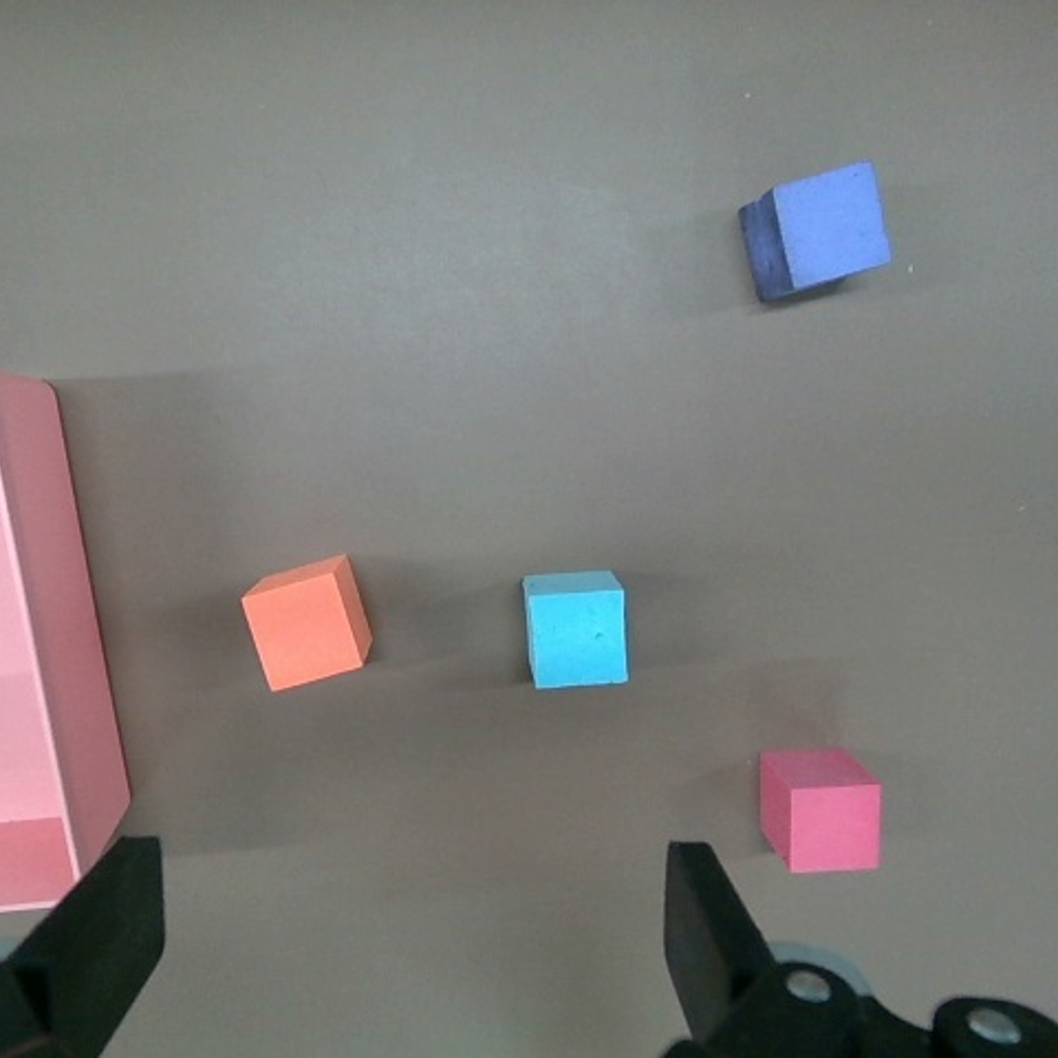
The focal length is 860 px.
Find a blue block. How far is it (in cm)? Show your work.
Location: (814, 232)
Endpoints: (747, 251), (882, 212)
Span in pixels = √((882 − 747)² + (251 − 212)²) = 141 px
Real span ≈ 7.8 cm
Depth = focal length × real span ÷ span in pixels = 860 × 7.8 ÷ 141 = 47.6 cm
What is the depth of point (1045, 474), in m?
0.568
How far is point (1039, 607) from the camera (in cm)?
58.3
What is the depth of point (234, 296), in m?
0.546
